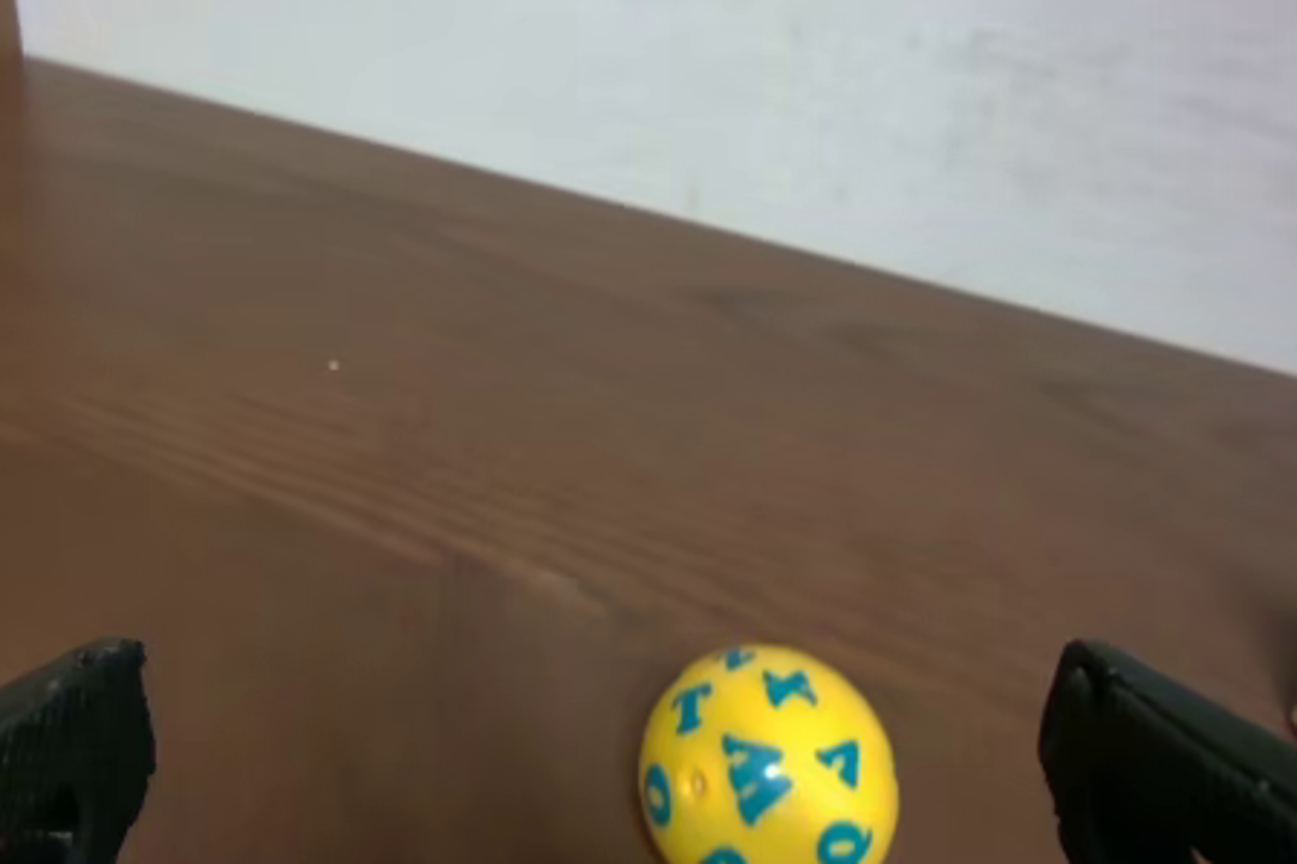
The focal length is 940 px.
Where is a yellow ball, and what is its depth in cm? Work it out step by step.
Location: (766, 778)
Edge pixels: (639, 761), (891, 761)
Span in pixels = 891 - 639 = 252 px
Real span ≈ 6.0 cm
Depth = focal length × real span / span in pixels = 940 × 6.0 / 252 = 22.4 cm
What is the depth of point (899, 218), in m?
0.582
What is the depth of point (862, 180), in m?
0.576
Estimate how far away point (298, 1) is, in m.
0.602
